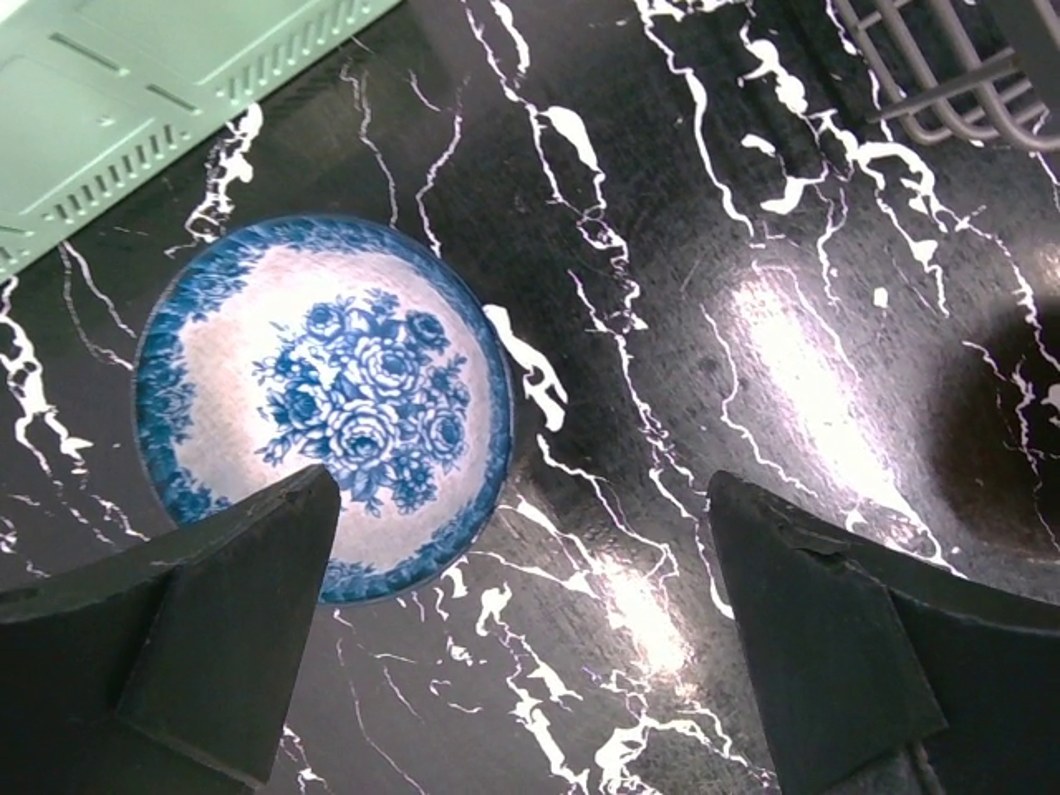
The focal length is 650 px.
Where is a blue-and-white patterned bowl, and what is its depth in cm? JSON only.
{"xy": [315, 340], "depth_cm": 22.7}
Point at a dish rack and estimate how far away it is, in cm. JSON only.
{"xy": [116, 86], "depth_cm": 19.4}
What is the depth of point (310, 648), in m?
0.26
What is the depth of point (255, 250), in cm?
19.1
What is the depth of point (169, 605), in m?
0.08
